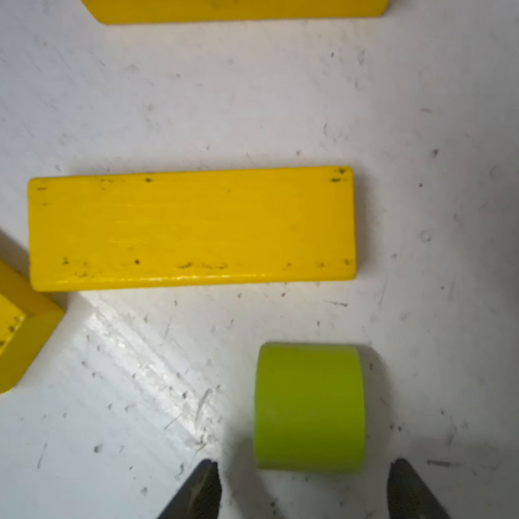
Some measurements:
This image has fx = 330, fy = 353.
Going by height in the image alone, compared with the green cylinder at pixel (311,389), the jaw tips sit lower.
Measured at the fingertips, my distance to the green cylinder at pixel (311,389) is 2.7 centimeters.
